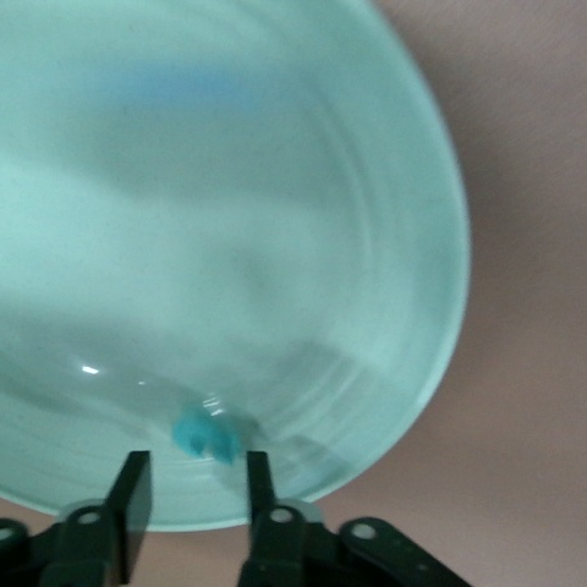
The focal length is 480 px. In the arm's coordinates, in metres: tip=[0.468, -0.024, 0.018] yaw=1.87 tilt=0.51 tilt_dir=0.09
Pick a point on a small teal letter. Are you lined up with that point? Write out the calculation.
Small teal letter: pixel (204, 434)
Going straight down, the gripper lands at: (201, 452)
Gap right in the image ≈ 0.001 m
Gap up in the image ≈ 0.008 m
Image right, in the arm's axes = (cos(yaw), sin(yaw)) = (cos(1.87), sin(1.87)) = (-0.295, 0.956)
Image up, in the arm's axes = (-sin(yaw), cos(yaw)) = (-0.956, -0.295)
Move = gap right * image right + gap up * image up = 0.001 * (-0.295, 0.956) + 0.008 * (-0.956, -0.295) = (-0.008, -0.001) m
Goal = tip + move = (0.468, -0.024) + (-0.008, -0.001) = (0.460, -0.025) m
Distance to move = sqrt((-0.008)^2 + (-0.001)^2) = 0.008 m
Lined up (within 0.02 m)? 0.008 < 0.02, so yes
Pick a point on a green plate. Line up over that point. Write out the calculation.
Green plate: pixel (137, 220)
Going straight down, the gripper lands at: (201, 452)
Gap right in the image ≈ -0.017 m
Gap up in the image ≈ 0.085 m
Image right, in the arm's axes = (cos(yaw), sin(yaw)) = (cos(1.87), sin(1.87)) = (-0.295, 0.956)
Image up, in the arm's axes = (-sin(yaw), cos(yaw)) = (-0.956, -0.295)
Move = gap right * image right + gap up * image up = -0.017 * (-0.295, 0.956) + 0.085 * (-0.956, -0.295) = (-0.076, -0.041) m
Goal = tip + move = (0.468, -0.024) + (-0.076, -0.041) = (0.392, -0.065) m
Distance to move = sqrt((-0.076)^2 + (-0.041)^2) = 0.086 m
Lined up to begin with (within 0.02 m)? 0.086 >= 0.02, so no
